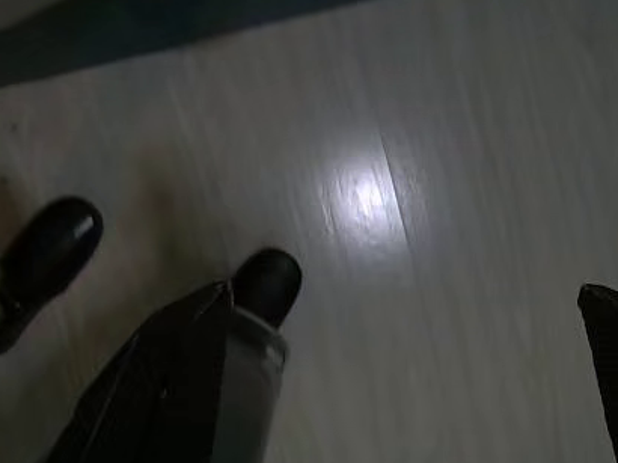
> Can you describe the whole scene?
The camera looks at a dim, pale surface with a wood-like grain and a bright reflection of light on it. Dark, rounded shoe-like shapes are at the left, and black gripper parts reach in from the lower left and the right edge. A dark band crosses the top left corner.
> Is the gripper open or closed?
The gripper looks open, with its dark fingers far apart on either side of the view.
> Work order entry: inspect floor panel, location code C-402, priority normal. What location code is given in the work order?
C-402
> How far is it from the pale floor located at <478, 169> over to point <427, 334>?
roughly 0.176 metres
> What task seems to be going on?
Unclear; no task is evident
> depth of point <39, 377>
roughly 0.615 metres
> Am I right that the pale floor located at <478, 169> is closer to the camera than point <140, 457>, or not?
no
